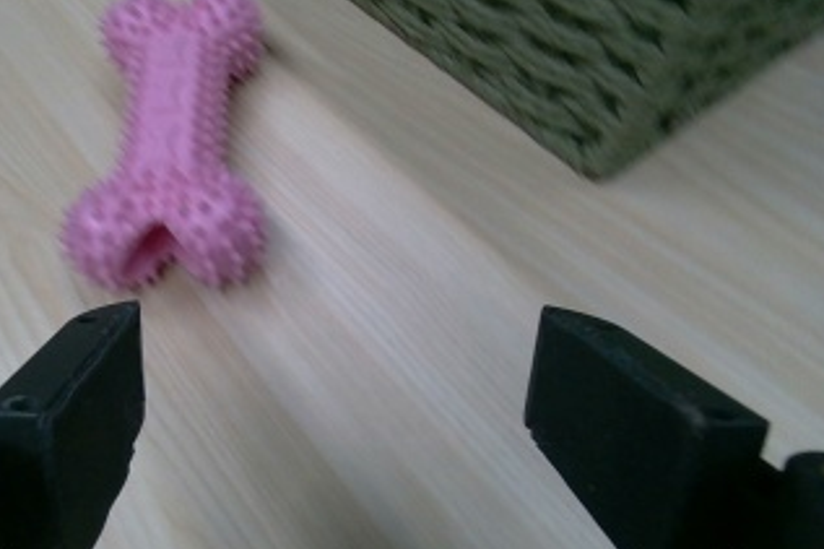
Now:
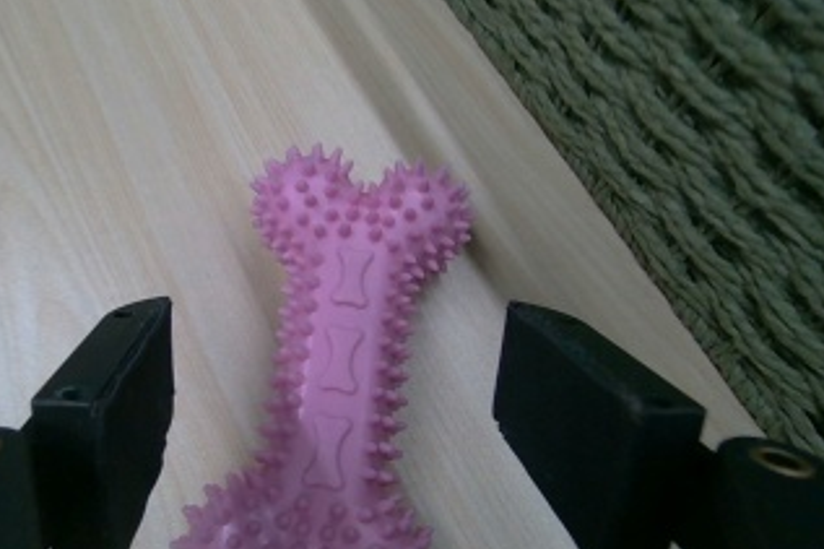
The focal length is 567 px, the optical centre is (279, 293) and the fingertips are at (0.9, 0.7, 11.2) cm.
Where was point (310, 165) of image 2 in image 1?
out of view
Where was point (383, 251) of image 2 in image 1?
[197, 35]
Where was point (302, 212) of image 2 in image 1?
[133, 23]
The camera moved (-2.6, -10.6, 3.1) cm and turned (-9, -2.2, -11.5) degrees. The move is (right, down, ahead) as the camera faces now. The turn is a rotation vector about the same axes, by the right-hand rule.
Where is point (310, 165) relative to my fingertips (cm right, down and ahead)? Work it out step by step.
Same point in image 1: out of view, so can't triangulate
Estimated depth ≈ 14.6 cm
Right of the camera = (x - centre x) · depth / focal length = (310 - 279) · 14.6 / 567 = 0.8 cm
Down from the camera = (y - centre y) · depth / focal length = (165 - 293) · 14.6 / 567 = -3.3 cm
Offset = (right, down, depth) - fingertips = (0.8, -3.3, 14.6) - (0.9, 0.7, 11.2) = (-0.1, -4.0, 3.4) cm
Between the fingers? no
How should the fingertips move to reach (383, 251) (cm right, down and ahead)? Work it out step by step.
Same point in image 1: (197, 35)
Lens distortion: small
Corrected for the turn = (197, 35) rotated by (9, 2.2, 11.5) degrees = (280, -91)
Shift in y = -91 - 251 = -342 px
Pixels from centre = -91 - 293 = -384 px
Depth = (focal length · move down - pixels from centre · move ahead) / shift = (567 · (-10.6) - (-384) · 3.1) / (-342) = (-6010.2 - (-1190.4)) / (-342) = -4819.8 / (-342) = 14.1 cm
Right of the camera = (x - centre x) · depth / focal length = (383 - 279) · 14.1 / 567 = 2.6 cm
Down from the camera = (y - centre y) · depth / focal length = (251 - 293) · 14.1 / 567 = -1.0 cm
Offset = (right, down, depth) - fingertips = (2.6, -1.0, 14.1) - (0.9, 0.7, 11.2) = (1.7, -1.7, 2.9) cm
Between the fingers? no
